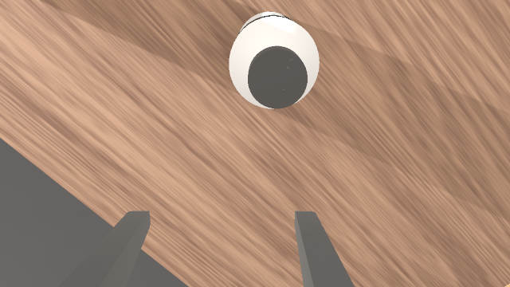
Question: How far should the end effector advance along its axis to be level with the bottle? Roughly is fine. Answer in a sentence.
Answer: The axial distance from the jaws to the bottle is 9 centimetres.

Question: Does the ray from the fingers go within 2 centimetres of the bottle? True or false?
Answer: false

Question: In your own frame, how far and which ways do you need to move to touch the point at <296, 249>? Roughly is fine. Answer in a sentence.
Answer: The displacement from the fingertips to the point at <296, 249> in the end-effector frame is 5 centimetres right, 18 centimetres down and 23 centimetres forward.

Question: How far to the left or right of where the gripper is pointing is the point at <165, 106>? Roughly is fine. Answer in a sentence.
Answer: The side offset from the fingertips to the point at <165, 106> works out to 7 centimetres left.

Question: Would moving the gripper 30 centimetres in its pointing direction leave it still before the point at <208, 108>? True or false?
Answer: false

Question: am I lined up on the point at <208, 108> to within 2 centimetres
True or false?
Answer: false

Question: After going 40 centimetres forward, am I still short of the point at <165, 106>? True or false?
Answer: false

